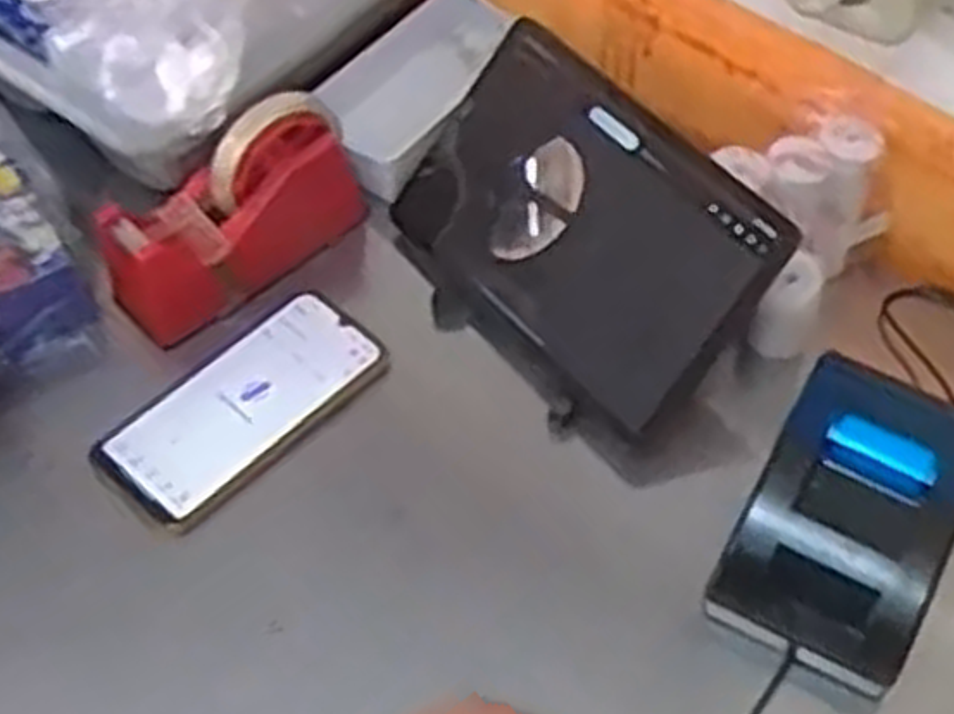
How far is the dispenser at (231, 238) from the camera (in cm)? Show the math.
Edges: (113, 297), (343, 145)
True size parallel to the image plane ≈ 17.7 cm
Size in pixels = √((343 − 113)² + (297 − 145)²) = 276 px
Focal length ≈ 1300 px
Distance = focal length × true size ÷ size in pixels = 1300 × 17.7 ÷ 276 = 83.4 cm
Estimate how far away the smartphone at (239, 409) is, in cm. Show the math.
Edges: (126, 496), (355, 322)
True size parallel to the image plane ≈ 17.6 cm
Size in pixels = √((355 − 126)² + (496 − 322)²) = 288 px
Distance = focal length × true size ÷ size in pixels = 1300 × 17.6 ÷ 288 = 79.4 cm
